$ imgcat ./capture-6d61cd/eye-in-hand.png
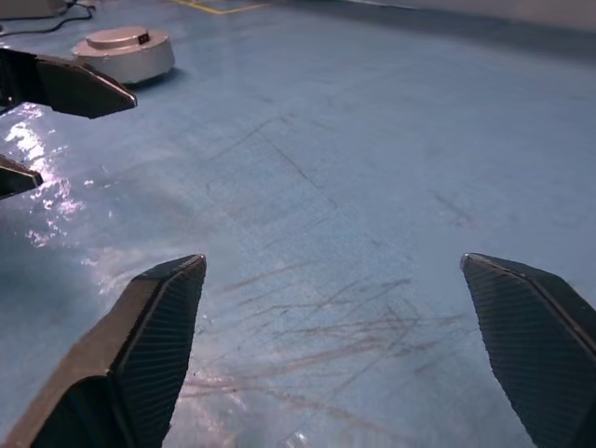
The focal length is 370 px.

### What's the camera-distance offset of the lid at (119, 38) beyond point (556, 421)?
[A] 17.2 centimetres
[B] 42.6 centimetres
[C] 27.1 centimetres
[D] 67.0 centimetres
C

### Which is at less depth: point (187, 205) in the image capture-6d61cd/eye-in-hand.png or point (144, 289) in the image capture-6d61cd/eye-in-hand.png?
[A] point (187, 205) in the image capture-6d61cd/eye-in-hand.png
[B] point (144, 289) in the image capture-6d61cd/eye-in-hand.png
B

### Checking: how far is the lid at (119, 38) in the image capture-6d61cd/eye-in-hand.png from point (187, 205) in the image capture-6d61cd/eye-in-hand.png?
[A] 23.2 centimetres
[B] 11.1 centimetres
A

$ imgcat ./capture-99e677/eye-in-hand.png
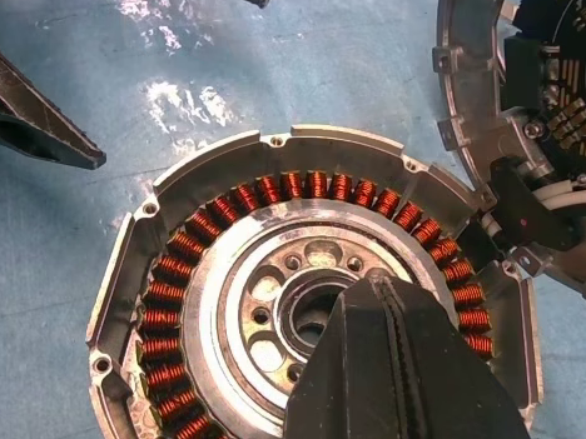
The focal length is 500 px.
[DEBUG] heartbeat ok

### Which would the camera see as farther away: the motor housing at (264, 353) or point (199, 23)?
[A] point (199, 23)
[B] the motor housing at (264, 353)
A

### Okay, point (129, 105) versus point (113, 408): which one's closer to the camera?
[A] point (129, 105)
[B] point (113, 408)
B

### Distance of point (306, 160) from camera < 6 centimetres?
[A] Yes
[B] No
B

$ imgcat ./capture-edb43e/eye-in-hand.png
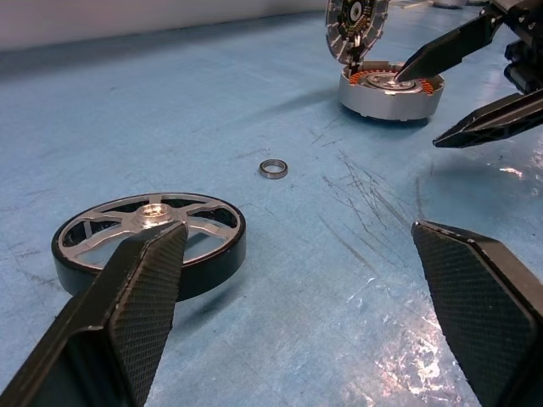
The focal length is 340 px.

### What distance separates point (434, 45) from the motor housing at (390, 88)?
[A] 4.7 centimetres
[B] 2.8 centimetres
A

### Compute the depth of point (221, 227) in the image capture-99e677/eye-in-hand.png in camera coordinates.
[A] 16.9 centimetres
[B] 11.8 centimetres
B

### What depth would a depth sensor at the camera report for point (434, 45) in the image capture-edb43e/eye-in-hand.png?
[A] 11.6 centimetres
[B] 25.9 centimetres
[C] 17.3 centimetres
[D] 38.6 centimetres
B

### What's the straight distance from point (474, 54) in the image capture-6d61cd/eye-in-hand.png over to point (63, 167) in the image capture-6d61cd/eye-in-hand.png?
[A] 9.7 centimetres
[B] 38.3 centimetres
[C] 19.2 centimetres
B

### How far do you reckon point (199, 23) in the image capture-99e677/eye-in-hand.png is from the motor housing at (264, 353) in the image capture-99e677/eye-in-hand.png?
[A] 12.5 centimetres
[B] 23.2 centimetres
A

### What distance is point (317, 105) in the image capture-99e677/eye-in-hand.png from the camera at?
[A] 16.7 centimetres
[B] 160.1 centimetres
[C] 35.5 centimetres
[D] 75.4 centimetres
A

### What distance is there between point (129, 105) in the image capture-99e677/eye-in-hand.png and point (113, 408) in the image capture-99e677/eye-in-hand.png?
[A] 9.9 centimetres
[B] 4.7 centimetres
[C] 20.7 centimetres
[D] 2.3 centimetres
A

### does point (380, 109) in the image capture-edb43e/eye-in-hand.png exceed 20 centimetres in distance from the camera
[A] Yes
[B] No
A

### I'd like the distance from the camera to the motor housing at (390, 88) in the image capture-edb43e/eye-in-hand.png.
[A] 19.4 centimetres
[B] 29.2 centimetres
B

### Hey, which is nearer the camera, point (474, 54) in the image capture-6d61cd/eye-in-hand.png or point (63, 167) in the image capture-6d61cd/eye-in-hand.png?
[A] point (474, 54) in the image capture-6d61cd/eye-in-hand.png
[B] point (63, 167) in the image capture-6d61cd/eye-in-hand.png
B

